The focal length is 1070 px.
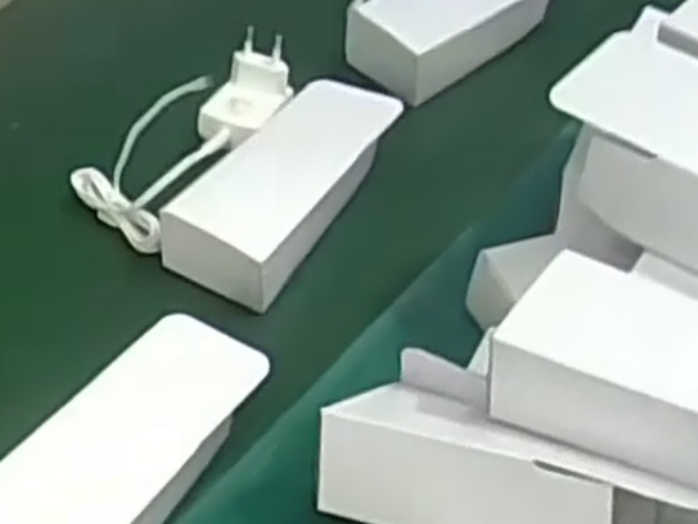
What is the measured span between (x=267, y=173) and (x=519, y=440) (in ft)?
0.73

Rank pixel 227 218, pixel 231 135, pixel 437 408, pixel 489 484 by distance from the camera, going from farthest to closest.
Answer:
pixel 231 135 > pixel 227 218 > pixel 437 408 > pixel 489 484

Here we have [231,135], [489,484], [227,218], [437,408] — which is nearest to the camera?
[489,484]

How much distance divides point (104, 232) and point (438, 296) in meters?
0.19

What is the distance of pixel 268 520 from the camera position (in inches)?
18.34

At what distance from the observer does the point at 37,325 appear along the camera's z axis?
58.2 centimetres

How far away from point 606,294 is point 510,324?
50mm

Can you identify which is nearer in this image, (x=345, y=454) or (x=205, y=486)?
(x=345, y=454)

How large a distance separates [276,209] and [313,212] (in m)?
0.02

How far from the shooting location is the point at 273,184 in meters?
0.56

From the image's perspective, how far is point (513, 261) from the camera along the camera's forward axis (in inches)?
20.20

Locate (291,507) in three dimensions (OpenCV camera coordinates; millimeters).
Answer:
(-25, 107, 468)

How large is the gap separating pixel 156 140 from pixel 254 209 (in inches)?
5.00

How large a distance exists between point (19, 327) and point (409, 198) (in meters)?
0.26

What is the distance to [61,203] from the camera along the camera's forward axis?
60.2 centimetres

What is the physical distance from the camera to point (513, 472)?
0.39 m

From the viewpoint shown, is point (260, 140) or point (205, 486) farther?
point (260, 140)

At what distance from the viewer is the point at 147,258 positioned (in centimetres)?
58.3

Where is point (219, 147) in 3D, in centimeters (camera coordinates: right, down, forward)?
(-7.4, -6.5, 60.6)

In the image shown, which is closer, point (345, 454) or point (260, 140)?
point (345, 454)

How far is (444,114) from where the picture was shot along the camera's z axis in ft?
2.28

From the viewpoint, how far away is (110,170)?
2.001 ft

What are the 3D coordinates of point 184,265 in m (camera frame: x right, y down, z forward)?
(-0.087, 0.002, 0.563)
